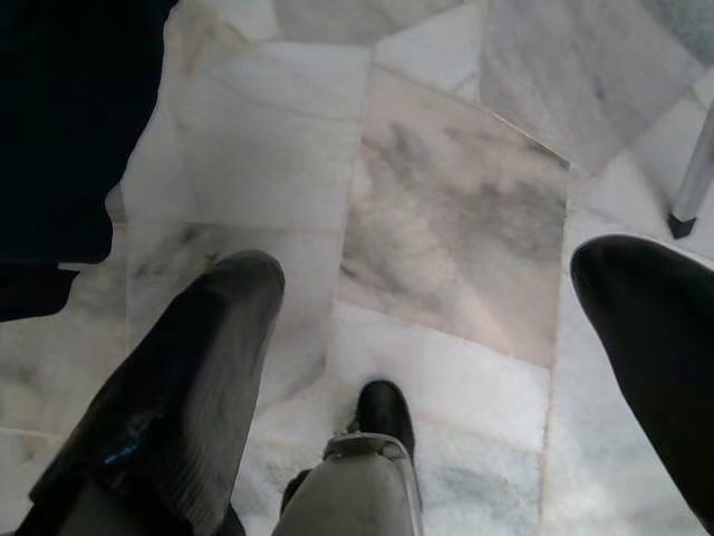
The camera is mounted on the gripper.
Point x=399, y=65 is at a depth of 67.1 cm.
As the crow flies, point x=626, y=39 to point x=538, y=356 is 47.5 cm.
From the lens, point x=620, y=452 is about 58.2 cm away.
